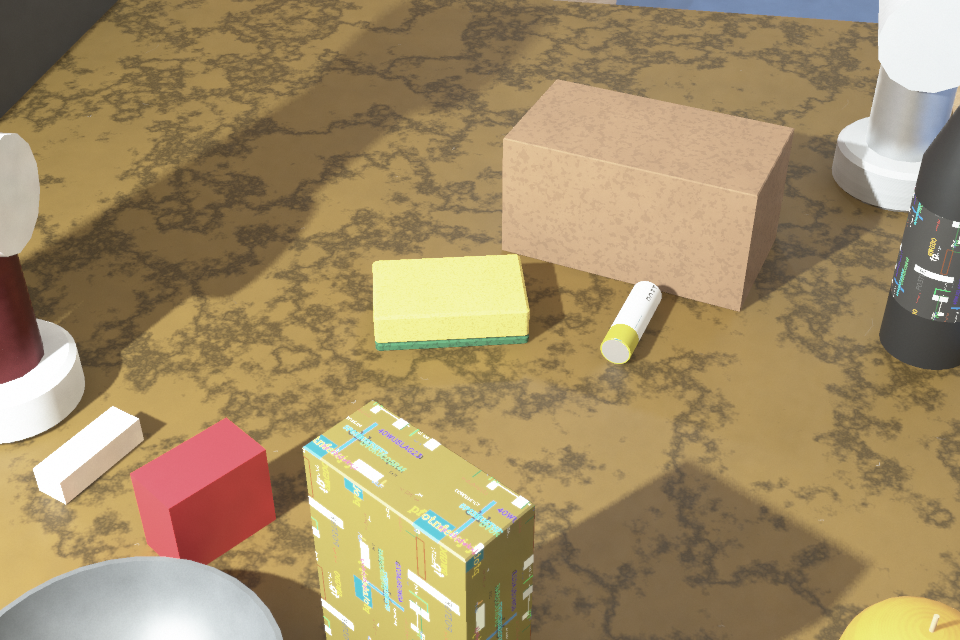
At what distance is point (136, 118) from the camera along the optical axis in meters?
1.097

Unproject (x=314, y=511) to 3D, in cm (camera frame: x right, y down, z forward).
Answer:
(-7.3, 8.5, 55.3)

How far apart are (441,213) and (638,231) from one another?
0.579 feet

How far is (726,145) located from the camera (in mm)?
866

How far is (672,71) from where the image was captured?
1165 millimetres

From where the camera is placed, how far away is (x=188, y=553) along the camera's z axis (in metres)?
0.677

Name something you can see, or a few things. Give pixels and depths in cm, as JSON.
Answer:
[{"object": "block", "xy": [205, 494], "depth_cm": 66.6}, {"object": "sponge", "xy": [449, 302], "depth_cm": 83.5}]

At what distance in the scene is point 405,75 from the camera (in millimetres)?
1161

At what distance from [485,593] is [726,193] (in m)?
0.406

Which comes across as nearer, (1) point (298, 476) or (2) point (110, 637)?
(2) point (110, 637)

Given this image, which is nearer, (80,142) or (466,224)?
(466,224)

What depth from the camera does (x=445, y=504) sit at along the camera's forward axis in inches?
19.85

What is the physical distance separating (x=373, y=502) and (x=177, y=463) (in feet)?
0.676

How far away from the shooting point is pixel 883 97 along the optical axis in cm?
95.3

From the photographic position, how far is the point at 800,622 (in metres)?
0.660

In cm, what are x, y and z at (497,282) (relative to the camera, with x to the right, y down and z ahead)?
(1.2, -2.6, 85.3)

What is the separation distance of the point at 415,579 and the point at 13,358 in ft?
1.185

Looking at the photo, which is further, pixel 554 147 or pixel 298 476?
pixel 554 147
